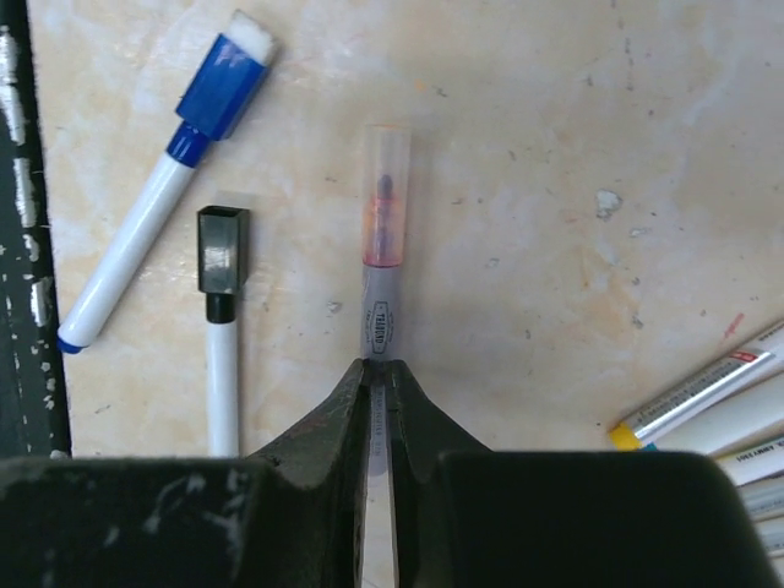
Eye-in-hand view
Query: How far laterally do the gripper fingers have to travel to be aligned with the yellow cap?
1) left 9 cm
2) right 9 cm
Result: 2
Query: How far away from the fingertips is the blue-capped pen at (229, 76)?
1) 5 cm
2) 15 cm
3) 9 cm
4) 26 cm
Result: 3
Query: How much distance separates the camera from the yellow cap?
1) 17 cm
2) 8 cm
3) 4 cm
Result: 1
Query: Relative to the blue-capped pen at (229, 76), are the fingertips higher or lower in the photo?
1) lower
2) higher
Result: 1
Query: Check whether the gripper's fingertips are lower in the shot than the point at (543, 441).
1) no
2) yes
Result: 1
